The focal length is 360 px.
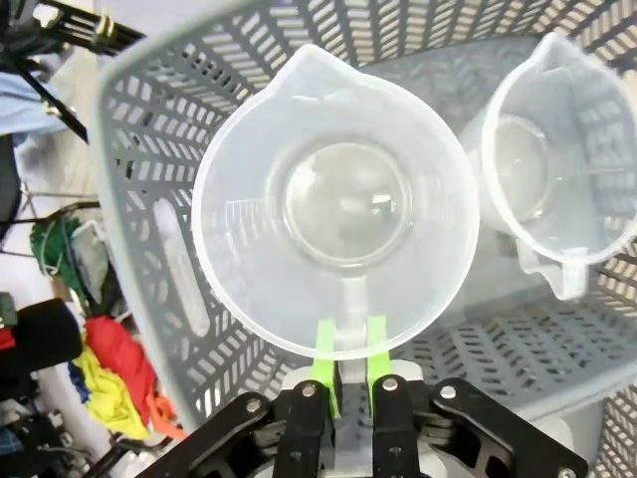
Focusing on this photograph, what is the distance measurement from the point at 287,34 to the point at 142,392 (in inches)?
51.77

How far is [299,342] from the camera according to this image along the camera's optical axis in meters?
0.13

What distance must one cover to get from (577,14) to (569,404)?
233 millimetres

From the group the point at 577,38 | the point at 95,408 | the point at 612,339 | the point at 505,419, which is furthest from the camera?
the point at 95,408

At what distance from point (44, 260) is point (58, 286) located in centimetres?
13.8

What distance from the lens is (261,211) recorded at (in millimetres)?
166

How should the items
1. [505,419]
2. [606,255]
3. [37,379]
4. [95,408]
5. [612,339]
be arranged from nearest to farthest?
[505,419], [606,255], [612,339], [95,408], [37,379]

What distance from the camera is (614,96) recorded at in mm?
122

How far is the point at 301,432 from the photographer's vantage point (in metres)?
0.09

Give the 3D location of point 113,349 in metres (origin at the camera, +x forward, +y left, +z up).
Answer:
(1.143, 0.763, -0.384)

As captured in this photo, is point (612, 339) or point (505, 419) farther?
point (612, 339)

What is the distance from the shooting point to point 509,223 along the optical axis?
0.14 meters

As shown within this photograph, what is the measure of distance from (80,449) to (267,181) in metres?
2.41

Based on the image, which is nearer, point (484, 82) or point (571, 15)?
point (571, 15)

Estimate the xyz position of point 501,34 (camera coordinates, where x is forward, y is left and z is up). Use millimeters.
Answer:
(213, -134, 156)

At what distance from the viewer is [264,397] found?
0.359 ft

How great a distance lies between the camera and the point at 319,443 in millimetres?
88

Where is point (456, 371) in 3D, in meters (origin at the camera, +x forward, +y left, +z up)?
(0.192, -0.079, -0.074)

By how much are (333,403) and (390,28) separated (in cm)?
20.3

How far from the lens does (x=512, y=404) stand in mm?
144

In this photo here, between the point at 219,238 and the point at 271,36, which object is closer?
the point at 219,238

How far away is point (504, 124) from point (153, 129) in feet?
0.78

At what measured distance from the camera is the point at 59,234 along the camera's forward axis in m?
1.19
